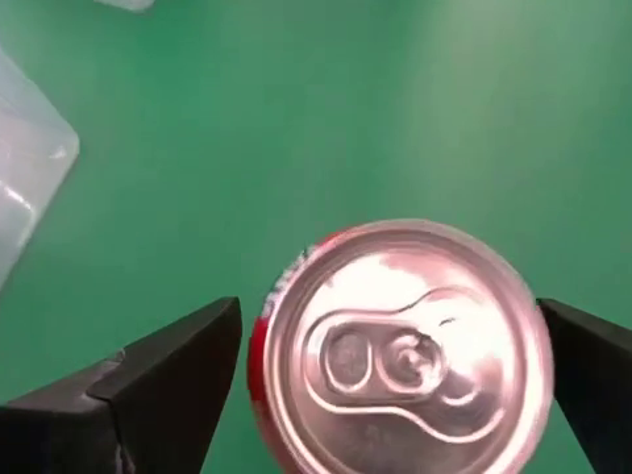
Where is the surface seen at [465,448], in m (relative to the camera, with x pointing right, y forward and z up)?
(0.029, 0.079, -0.041)

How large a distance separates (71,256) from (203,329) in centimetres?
15.7

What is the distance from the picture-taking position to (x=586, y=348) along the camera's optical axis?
0.08 m

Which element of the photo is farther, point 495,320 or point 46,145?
point 46,145

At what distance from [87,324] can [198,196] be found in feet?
0.25

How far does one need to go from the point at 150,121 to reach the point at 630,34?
29.3cm

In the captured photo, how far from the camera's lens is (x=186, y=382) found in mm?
79

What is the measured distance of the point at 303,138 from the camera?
0.754ft

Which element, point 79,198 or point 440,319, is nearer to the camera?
point 440,319

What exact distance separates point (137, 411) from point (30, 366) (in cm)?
16.8

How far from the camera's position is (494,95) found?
23.8 centimetres

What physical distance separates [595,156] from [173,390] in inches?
9.71

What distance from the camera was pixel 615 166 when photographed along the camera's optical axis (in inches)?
8.80

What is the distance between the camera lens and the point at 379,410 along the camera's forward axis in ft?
0.27

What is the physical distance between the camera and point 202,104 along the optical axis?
9.33 inches

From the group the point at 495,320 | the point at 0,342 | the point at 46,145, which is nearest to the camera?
the point at 495,320

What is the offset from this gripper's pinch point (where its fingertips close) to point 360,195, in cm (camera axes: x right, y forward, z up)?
(0.4, 11.1, 4.1)

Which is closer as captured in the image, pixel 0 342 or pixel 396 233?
pixel 396 233

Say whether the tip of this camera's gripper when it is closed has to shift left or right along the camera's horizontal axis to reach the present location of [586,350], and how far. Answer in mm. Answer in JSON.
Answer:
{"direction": "right", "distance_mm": 36}

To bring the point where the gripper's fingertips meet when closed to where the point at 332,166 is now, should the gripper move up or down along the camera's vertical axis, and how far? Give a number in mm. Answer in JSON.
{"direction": "up", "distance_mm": 57}

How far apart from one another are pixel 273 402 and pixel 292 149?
6.57 inches

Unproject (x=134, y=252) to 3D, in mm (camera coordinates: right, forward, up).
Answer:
(-86, 212, -7)

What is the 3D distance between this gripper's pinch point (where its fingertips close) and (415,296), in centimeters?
2.6

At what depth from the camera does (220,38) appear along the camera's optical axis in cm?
25.1

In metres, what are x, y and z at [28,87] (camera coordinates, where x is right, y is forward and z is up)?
(-0.154, 0.241, 0.080)

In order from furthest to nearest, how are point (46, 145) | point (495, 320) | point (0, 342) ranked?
point (46, 145) > point (0, 342) > point (495, 320)

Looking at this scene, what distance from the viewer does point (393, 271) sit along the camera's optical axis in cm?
8.5
